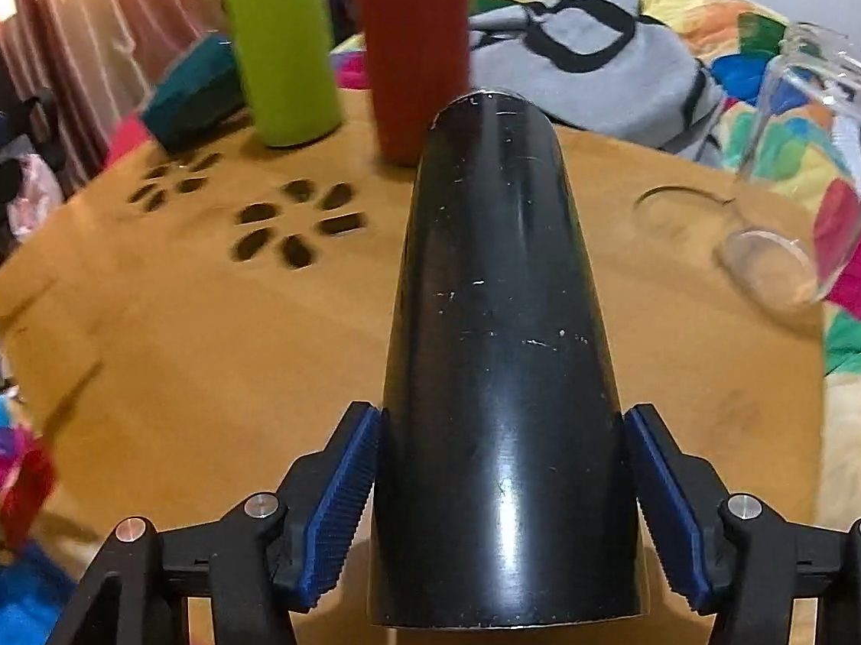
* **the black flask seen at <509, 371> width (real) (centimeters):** 5.6
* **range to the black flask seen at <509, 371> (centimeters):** 10.2
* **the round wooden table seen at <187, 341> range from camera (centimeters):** 17.6
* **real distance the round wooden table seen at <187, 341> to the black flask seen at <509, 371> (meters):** 0.157
